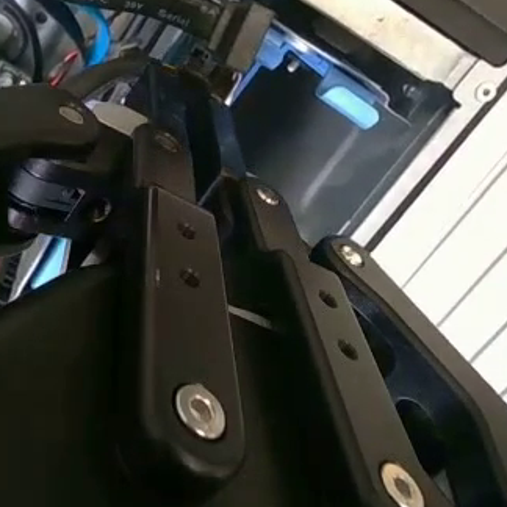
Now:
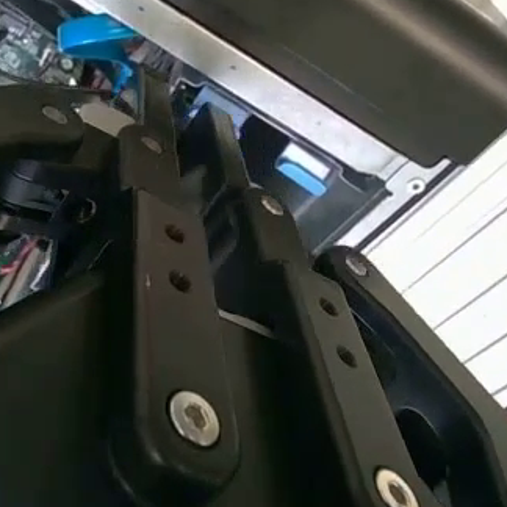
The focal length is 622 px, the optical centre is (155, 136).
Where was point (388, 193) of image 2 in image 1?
[456, 104]
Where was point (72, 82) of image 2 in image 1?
hidden
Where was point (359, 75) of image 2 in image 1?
out of view
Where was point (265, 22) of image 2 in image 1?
out of view
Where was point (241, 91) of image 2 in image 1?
out of view
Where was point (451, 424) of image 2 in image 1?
on the gripper
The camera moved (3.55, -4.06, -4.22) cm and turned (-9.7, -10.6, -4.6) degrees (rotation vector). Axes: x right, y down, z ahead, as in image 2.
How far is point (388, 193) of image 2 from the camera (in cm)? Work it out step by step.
Same point in image 1: (456, 104)
Lens distortion: small
Corrected for the turn = (456, 104) rotated by (9.7, 10.6, 4.6) degrees = (629, 19)
Parallax in x = 629 − 388 = 241 px
Pixels from centre = 629 − 155 = 474 px
Depth = (focal length × move right − pixels from centre × move ahead) ÷ parallax = (622 × 3.55 − 474 × (-4.22)) ÷ 241 = (2208.1 − (-2000.28)) ÷ 241 = 4208.38 ÷ 241 = 17.5 cm
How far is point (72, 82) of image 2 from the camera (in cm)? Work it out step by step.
Same point in image 1: hidden, so can't triangulate
Depth by eye ≈ 34.2 cm
